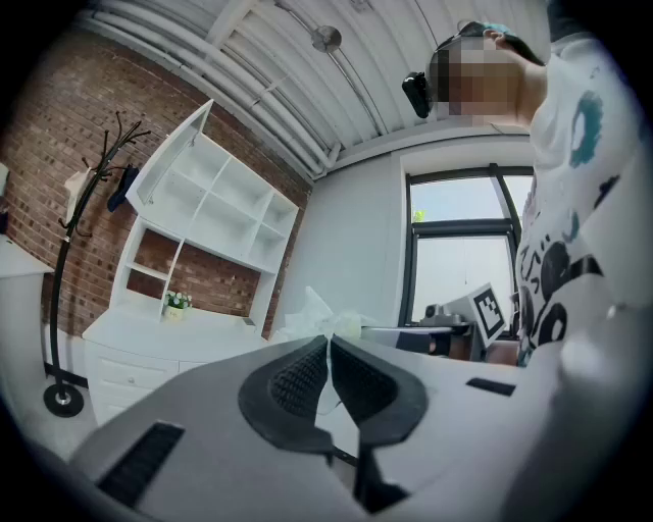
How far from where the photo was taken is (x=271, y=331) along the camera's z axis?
1494 millimetres

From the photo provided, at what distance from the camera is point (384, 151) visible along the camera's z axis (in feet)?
4.540

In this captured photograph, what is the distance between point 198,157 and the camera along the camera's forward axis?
32.51 inches

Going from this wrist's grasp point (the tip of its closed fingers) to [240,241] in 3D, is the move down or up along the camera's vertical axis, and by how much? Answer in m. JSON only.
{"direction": "up", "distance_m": 0.211}

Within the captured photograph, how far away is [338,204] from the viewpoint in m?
1.577

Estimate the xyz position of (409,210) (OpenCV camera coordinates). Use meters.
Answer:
(0.777, -0.470, 1.299)

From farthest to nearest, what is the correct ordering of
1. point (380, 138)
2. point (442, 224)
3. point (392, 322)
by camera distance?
point (380, 138), point (442, 224), point (392, 322)

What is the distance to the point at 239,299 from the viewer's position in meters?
1.247

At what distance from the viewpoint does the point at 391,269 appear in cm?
103.0

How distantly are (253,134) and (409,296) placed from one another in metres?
2.134

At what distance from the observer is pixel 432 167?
1277mm

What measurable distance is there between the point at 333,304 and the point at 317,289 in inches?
8.55

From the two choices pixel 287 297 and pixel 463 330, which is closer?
pixel 463 330

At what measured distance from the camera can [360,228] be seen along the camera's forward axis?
51.53 inches

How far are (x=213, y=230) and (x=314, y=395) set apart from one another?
1301 millimetres

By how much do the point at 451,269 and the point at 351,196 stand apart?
1143 millimetres

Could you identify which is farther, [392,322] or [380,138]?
[380,138]

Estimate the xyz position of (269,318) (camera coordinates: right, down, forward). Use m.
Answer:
(-0.587, 0.604, 1.498)

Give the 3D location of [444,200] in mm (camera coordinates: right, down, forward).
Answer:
(1126, -579, 1206)

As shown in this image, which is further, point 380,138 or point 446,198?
point 380,138

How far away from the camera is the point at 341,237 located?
139.8 cm

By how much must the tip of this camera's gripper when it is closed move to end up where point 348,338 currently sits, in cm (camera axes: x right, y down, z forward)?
(0.8, 0.3, -0.7)

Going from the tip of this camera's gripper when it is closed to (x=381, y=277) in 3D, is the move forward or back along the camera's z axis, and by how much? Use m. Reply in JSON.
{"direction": "forward", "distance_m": 0.954}

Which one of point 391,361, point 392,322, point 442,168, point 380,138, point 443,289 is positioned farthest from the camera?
point 380,138

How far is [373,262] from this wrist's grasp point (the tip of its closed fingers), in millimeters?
1084

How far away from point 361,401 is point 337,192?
1807 millimetres

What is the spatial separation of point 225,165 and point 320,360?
1239 mm
